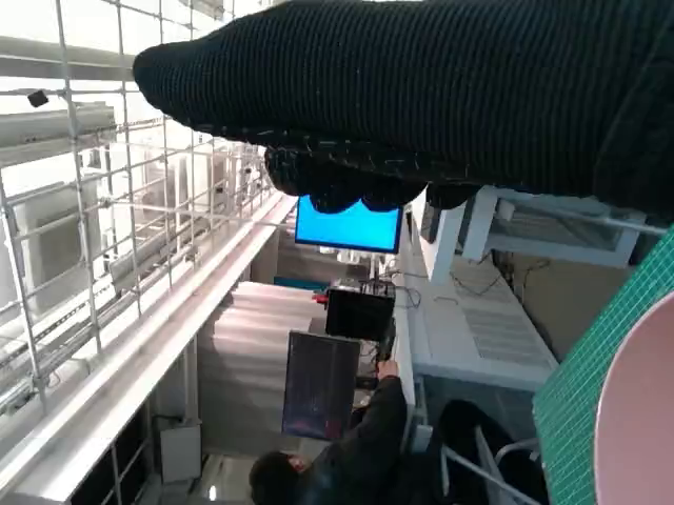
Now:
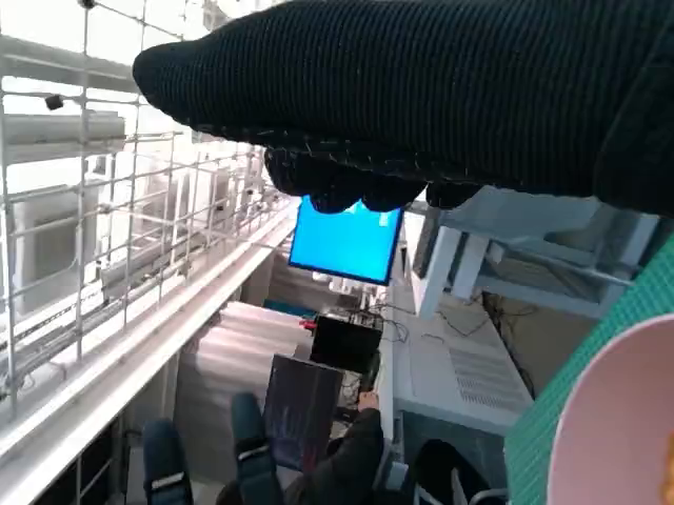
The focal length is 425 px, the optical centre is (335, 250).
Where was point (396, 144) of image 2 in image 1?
on the gripper
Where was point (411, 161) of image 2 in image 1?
on the gripper
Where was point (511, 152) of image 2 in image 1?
on the gripper
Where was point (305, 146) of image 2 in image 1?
on the gripper
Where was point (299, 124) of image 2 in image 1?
on the gripper
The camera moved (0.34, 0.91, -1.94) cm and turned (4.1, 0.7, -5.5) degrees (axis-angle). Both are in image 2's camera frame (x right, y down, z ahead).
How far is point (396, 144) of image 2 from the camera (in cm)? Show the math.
In image 1: it moves with the camera, so can't triangulate
Estimated depth ≈ 6.8 cm
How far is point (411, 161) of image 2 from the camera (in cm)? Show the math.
In image 1: it moves with the camera, so can't triangulate
Estimated depth ≈ 7.0 cm
